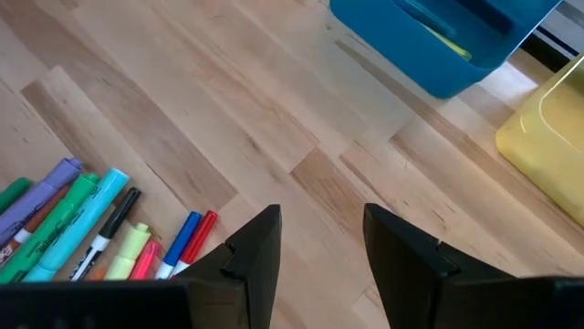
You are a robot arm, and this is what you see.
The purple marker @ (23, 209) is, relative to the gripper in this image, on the left.
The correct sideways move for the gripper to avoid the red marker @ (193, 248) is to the right.
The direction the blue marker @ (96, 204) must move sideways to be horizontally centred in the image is right.
